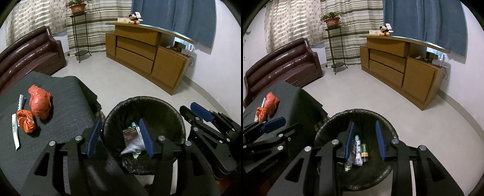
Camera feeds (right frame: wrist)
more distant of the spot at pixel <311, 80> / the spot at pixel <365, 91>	the spot at pixel <311, 80>
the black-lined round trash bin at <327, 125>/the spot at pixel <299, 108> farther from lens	the black-lined round trash bin at <327, 125>
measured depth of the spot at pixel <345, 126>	31.9 cm
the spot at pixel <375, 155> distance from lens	25.6 cm
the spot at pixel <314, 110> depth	31.1 cm
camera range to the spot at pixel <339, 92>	125.0 cm
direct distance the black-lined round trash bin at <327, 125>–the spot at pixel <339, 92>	101.6 cm
